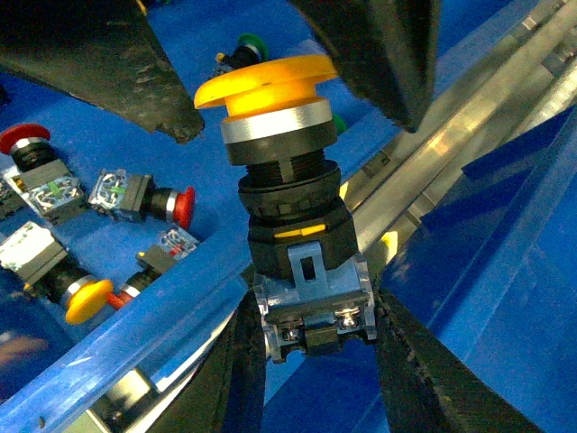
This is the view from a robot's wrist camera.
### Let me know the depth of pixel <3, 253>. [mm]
Approximately 247 mm.

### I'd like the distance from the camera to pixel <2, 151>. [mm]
Roughly 280 mm.

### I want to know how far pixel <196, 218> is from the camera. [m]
About 0.320 m.

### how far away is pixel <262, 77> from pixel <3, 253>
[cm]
~26.3 cm

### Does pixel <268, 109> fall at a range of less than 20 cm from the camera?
yes

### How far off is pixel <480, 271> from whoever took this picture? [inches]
Around 7.2 in.

